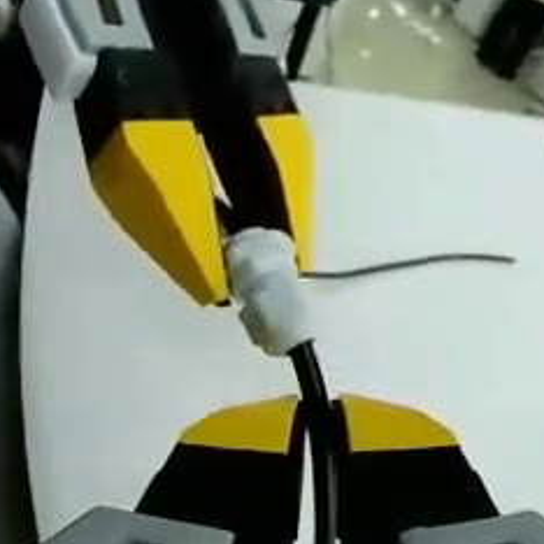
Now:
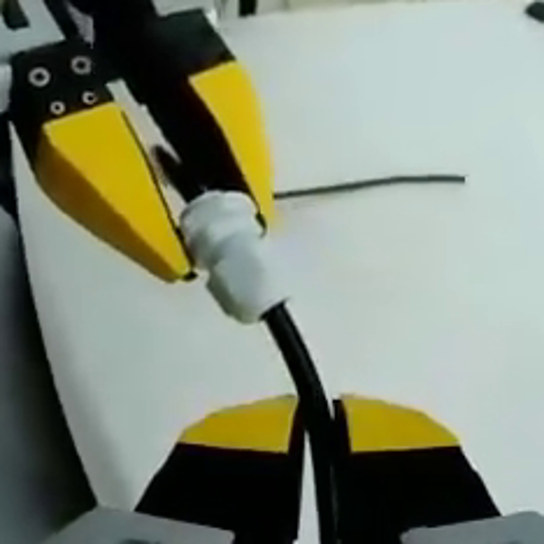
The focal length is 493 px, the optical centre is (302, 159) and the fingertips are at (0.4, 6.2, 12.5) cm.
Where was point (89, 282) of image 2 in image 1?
[79, 306]
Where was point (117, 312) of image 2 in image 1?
[99, 344]
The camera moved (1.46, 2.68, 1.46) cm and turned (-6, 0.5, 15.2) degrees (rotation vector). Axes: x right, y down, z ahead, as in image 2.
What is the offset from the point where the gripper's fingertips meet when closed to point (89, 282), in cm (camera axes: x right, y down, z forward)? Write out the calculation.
In image 1: (79, 306)
Lens distortion: large, but it has little effect on this depth
Without the rotation = (79, 306) rotated by (6, -0.5, -15.2) degrees = (119, 304)
Parallax in x = 119 - 89 = 30 px
Pixels from centre = 119 - 302 = -183 px
Depth = (focal length × move right - pixels from centre × move ahead) / parallax = (493 × 1.46 - (-183) × 1.46) / 30 = (719.78 - (-267.18)) / 30 = 986.96 / 30 = 32.9 cm
Right of the camera ≈ -15.6 cm
Down from the camera ≈ 9.0 cm
From the fingertips = (right, down, depth) - fingertips = (-15.6, 9.0, 32.9) - (0.4, 6.2, 12.5) = (-16.0, 2.8, 20.4) cm
Between the fingers? no
